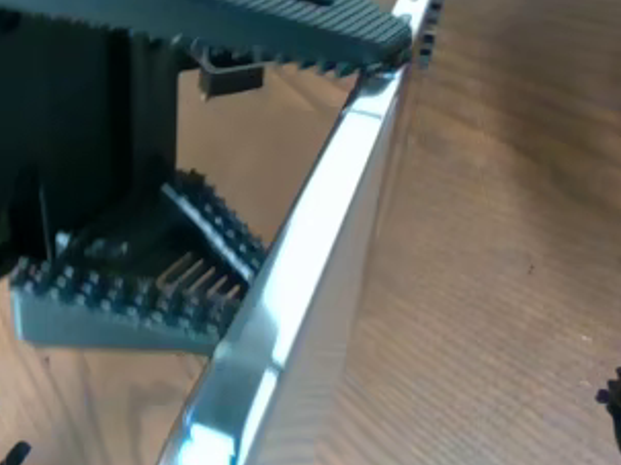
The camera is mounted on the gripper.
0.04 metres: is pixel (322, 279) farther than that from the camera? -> yep
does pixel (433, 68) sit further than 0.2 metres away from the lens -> yep
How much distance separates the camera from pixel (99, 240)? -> 0.178 metres from the camera.
